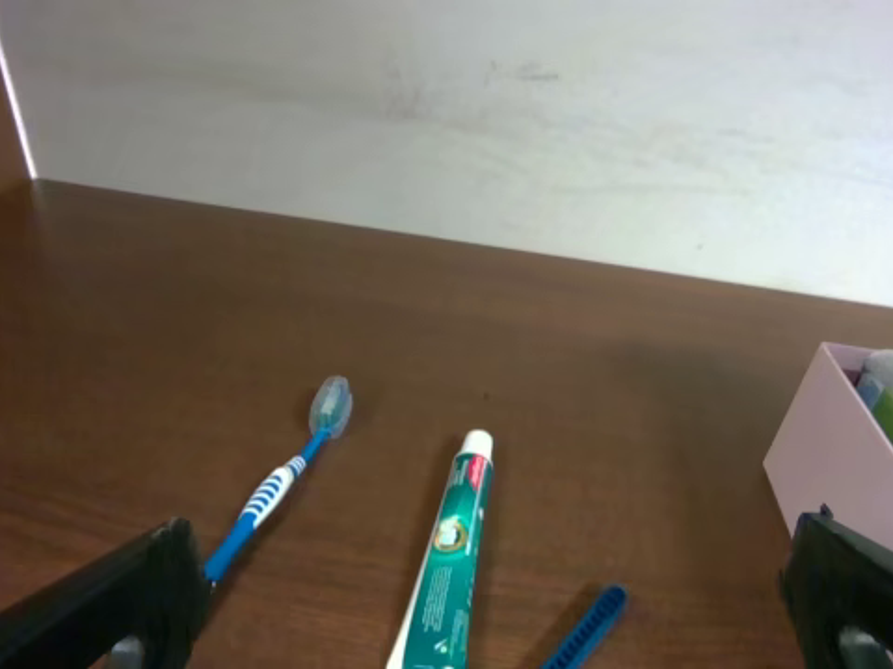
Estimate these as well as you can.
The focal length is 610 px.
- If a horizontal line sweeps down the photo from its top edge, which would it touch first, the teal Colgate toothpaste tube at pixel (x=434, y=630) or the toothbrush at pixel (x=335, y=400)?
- The toothbrush
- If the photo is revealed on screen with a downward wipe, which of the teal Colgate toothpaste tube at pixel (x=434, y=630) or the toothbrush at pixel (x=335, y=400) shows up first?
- The toothbrush
